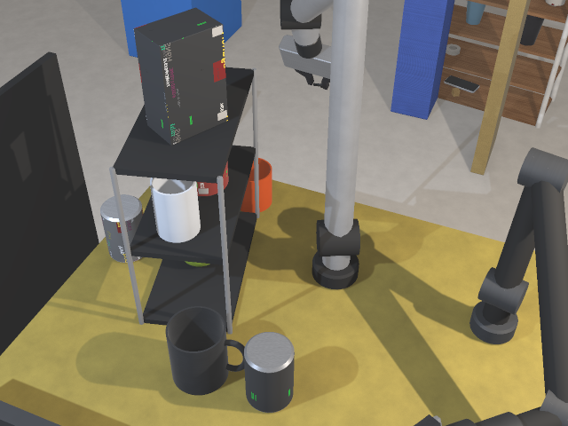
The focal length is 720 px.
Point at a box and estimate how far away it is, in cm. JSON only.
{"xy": [183, 74], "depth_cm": 98.5}
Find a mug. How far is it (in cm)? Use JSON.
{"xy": [176, 209], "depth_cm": 107.6}
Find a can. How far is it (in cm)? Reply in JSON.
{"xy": [269, 371], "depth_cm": 102.1}
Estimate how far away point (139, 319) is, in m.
1.210
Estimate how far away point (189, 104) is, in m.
1.021
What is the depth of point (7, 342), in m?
1.663
